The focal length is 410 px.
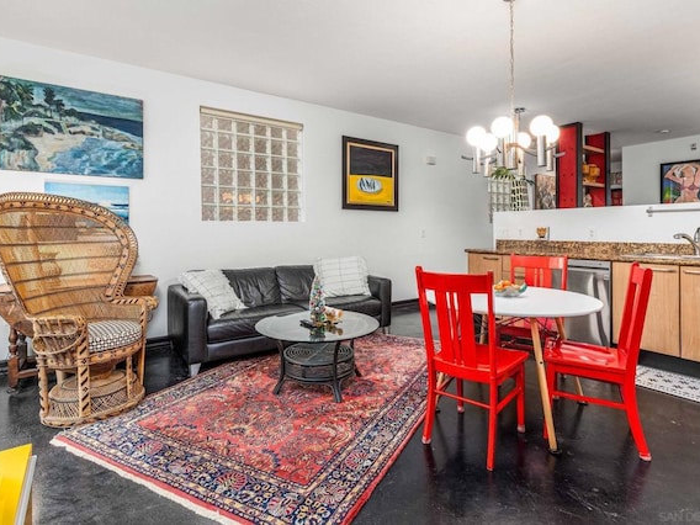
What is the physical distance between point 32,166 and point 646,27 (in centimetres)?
481

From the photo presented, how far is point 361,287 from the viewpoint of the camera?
14.4 feet

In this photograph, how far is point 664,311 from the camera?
3244 millimetres

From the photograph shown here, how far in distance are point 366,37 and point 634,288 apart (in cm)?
251

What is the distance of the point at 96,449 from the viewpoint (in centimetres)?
213

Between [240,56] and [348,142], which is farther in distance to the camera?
[348,142]

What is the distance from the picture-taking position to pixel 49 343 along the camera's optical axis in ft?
8.02

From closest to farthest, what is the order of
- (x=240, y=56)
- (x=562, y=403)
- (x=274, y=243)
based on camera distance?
(x=562, y=403)
(x=240, y=56)
(x=274, y=243)

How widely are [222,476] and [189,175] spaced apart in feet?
10.0

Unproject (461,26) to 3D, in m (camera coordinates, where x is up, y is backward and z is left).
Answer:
(1.71, -2.95, -0.81)

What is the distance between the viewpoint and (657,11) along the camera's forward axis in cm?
270

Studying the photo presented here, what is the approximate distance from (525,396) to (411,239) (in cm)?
345

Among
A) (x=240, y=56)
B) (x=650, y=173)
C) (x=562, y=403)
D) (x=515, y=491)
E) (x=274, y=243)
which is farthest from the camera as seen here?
(x=650, y=173)

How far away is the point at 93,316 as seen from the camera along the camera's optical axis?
3099 millimetres

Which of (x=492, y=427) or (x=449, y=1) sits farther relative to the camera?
(x=449, y=1)

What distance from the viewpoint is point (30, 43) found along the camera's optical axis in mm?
3335

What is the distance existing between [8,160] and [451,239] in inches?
213

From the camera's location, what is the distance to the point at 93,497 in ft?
5.75

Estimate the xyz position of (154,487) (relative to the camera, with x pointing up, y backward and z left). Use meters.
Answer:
(-0.98, -1.81, 0.85)

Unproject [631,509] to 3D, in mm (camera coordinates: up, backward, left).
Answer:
(-989, -1618, -1128)

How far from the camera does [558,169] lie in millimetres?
5665

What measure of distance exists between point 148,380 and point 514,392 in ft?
8.64

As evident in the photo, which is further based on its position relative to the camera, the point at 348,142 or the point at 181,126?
the point at 348,142
